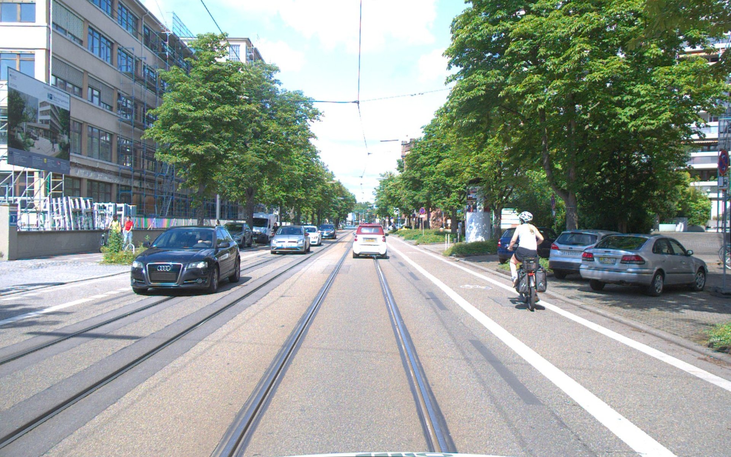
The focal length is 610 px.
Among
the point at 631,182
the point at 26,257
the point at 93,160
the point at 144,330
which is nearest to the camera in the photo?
the point at 144,330

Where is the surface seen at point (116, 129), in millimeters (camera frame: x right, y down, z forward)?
(-22533, -8043, 54371)

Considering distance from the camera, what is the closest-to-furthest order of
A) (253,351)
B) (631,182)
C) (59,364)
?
1. (59,364)
2. (253,351)
3. (631,182)

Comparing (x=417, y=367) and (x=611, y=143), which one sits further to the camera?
(x=611, y=143)

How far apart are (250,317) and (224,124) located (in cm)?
2649

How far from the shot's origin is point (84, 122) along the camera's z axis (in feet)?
158

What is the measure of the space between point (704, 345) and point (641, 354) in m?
1.26

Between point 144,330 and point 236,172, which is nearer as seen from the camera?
point 144,330

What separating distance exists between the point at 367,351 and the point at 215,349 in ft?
6.09

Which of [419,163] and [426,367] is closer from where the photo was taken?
[426,367]

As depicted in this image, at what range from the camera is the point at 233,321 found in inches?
378

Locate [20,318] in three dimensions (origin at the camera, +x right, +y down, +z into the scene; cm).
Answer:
(-557, 142, 974)

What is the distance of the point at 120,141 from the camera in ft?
177

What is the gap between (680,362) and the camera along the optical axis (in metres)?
7.37

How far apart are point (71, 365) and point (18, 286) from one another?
10.3 metres

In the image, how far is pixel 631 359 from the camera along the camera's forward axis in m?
7.46

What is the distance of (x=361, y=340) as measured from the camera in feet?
27.0

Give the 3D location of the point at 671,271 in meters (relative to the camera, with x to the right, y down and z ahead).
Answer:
(7.36, 1.09, 15.08)

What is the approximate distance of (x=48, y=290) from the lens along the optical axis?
14.5 m

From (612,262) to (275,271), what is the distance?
10.3 m

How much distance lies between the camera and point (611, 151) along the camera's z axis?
85.6ft

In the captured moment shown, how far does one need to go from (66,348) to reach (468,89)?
2096 centimetres

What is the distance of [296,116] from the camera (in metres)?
45.2
